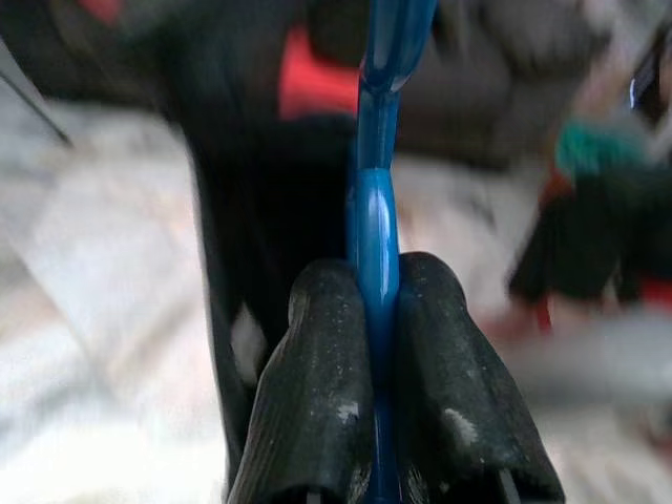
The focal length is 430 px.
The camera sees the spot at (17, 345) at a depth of 88.1 centimetres.
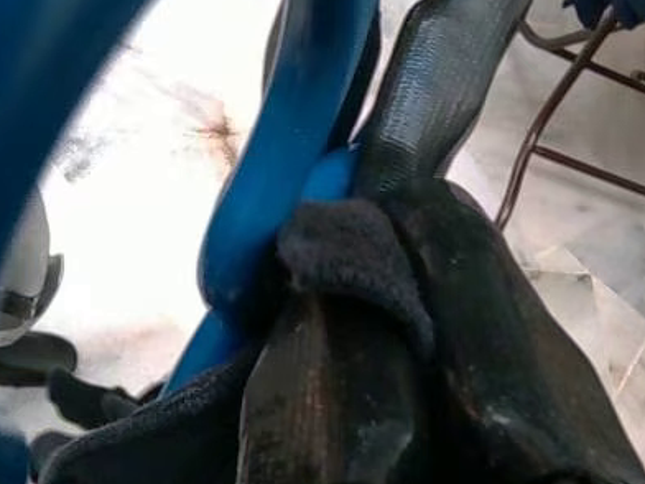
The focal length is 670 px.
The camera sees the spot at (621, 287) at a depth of 119.9 centimetres.
